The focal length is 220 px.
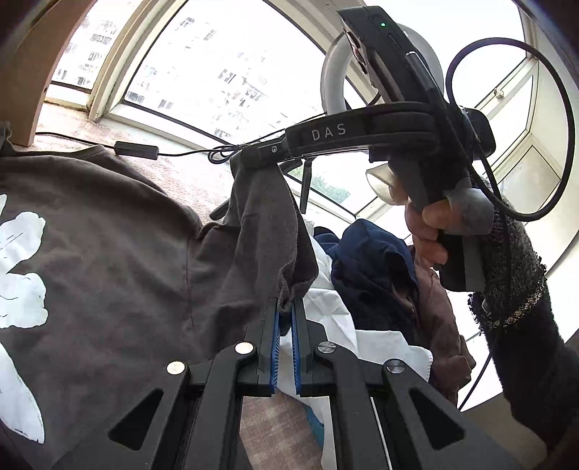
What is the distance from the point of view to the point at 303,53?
336 millimetres

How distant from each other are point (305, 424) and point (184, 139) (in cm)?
50.6

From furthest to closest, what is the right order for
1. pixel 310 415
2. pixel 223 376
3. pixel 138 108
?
pixel 138 108, pixel 310 415, pixel 223 376

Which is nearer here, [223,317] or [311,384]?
[311,384]

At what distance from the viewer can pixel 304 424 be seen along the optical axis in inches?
6.91

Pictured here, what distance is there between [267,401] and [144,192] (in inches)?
9.39

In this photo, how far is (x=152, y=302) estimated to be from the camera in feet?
0.49

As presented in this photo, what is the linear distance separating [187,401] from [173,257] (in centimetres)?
15.0

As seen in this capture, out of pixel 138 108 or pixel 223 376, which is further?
pixel 138 108

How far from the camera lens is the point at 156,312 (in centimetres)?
14.6

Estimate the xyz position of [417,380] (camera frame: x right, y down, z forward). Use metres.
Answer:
(0.041, 0.043, 0.051)

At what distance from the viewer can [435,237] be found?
0.13 metres

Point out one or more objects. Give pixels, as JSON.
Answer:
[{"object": "white garment", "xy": [333, 311]}]

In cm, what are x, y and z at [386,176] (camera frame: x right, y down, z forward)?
(6.8, -4.6, 13.6)

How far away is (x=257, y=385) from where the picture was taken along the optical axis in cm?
6.1

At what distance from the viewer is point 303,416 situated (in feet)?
0.60

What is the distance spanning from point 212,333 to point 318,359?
3.95 inches

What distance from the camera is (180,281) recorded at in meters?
0.17
